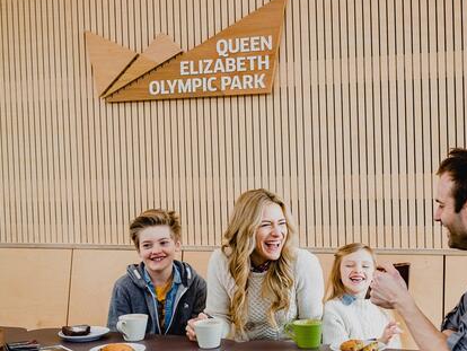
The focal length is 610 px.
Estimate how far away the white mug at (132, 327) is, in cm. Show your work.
Opposite edges: (116, 327), (146, 327)
Real size ≈ 13.5 cm
Apparent size = 146 - 116 = 30 px
Depth = focal length * real size / apparent size = 610 * 13.5 / 30 = 274.5 cm
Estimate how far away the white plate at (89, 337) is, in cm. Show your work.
Opposite edges: (59, 337), (109, 331)
Real size ≈ 22.8 cm
Apparent size = sqrt((109 - 59)^2 + (337 - 331)^2) = 50 px
Depth = focal length * real size / apparent size = 610 * 22.8 / 50 = 278.2 cm
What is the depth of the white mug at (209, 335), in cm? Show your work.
Opposite edges: (208, 318), (208, 349)
Real size ≈ 13.0 cm
Apparent size = 349 - 318 = 31 px
Depth = focal length * real size / apparent size = 610 * 13.0 / 31 = 255.8 cm
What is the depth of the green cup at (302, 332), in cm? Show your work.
Opposite edges: (287, 332), (321, 332)
Real size ≈ 14.1 cm
Apparent size = 321 - 287 = 34 px
Depth = focal length * real size / apparent size = 610 * 14.1 / 34 = 253.0 cm
